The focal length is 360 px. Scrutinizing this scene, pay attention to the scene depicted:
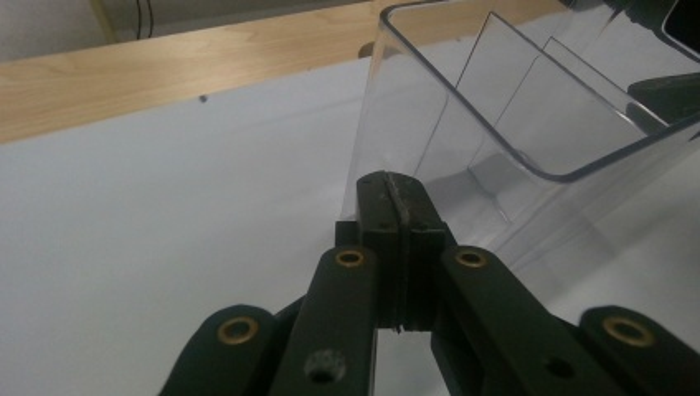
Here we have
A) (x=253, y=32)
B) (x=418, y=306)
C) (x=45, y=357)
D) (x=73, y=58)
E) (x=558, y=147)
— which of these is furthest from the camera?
(x=253, y=32)

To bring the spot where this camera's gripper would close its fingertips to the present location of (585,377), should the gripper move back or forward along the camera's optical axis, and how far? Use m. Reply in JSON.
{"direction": "back", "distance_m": 0.066}

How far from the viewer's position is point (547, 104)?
0.570ft

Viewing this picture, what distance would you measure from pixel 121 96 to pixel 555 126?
0.257 metres

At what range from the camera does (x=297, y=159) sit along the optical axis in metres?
0.194

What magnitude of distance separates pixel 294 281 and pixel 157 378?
0.195ft

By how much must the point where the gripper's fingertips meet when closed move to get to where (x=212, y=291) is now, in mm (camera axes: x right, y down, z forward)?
(-66, 36, 35)

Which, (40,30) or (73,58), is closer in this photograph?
(73,58)

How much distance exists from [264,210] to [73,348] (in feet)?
0.289

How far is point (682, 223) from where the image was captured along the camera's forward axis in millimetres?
203

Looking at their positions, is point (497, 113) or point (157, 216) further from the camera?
point (497, 113)

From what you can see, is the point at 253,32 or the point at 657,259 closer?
the point at 657,259

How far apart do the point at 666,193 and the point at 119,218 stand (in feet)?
0.986

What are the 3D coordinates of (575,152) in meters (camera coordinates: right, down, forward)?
(0.110, -0.022, 0.174)

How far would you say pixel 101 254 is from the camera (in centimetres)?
14.9

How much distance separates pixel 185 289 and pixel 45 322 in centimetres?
4.9

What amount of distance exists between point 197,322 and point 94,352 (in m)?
0.035

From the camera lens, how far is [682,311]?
0.170 metres

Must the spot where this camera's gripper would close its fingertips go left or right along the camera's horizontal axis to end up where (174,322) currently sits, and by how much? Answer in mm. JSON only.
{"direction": "left", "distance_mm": 78}

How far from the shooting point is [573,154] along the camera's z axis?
0.175 meters

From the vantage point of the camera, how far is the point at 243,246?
6.30 inches

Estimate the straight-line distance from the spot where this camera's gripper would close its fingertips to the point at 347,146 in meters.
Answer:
0.098

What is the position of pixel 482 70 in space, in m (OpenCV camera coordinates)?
(0.067, -0.065, 0.180)

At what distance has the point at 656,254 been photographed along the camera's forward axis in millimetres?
187

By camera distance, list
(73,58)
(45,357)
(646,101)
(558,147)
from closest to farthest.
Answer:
(45,357), (646,101), (558,147), (73,58)

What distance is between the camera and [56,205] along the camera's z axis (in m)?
0.160

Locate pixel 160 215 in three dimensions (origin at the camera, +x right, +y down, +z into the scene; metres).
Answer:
(-0.087, 0.008, 0.164)
